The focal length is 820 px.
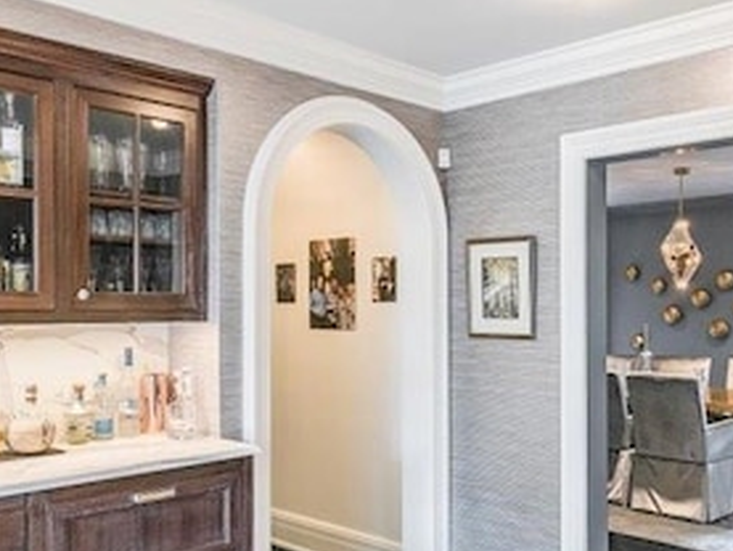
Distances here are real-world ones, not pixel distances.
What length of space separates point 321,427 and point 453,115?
6.50 feet

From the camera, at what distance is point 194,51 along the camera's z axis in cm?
328

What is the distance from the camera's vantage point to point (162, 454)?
284cm

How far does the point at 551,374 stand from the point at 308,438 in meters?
1.80

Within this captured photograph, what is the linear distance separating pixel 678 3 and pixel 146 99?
6.65 feet

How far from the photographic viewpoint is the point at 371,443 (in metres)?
4.59

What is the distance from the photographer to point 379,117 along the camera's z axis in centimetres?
388

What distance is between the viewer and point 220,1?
10.5 feet

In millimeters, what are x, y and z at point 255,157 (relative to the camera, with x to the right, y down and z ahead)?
(-448, -479, 3411)

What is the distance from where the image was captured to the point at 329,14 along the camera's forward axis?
329 cm

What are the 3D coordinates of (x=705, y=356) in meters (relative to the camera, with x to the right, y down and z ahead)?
(3.56, 0.85, 8.36)

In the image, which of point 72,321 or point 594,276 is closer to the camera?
point 72,321

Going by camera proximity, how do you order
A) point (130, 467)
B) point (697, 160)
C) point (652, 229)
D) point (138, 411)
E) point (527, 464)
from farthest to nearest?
point (652, 229)
point (697, 160)
point (527, 464)
point (138, 411)
point (130, 467)

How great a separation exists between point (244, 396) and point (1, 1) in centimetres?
164

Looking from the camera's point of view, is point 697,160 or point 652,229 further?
point 652,229

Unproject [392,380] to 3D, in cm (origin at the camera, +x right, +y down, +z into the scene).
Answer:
(15, 58, 447)

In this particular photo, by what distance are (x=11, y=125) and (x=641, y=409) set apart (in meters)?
4.43

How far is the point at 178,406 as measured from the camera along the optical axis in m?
3.23

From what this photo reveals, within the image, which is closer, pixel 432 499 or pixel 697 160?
pixel 432 499

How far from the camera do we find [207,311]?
3248 millimetres

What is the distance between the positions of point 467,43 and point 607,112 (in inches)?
27.0

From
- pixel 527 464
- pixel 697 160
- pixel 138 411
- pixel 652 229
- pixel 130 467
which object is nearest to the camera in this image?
pixel 130 467

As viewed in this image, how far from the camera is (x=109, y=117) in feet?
9.93
